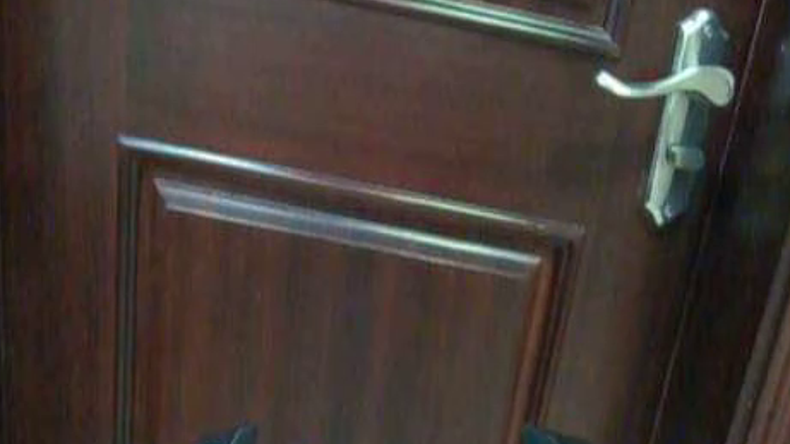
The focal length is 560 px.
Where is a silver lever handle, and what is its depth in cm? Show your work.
Position in the image: (708, 79)
Endpoints: (600, 85), (734, 85)
Apparent span = 734 - 600 = 134 px
Actual span ~ 11.4 cm
Distance from the camera = focal length * actual span / apparent span = 560 * 11.4 / 134 = 47.6 cm
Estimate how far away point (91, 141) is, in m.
0.527
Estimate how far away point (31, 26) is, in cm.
50.0
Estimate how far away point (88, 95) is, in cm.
51.6
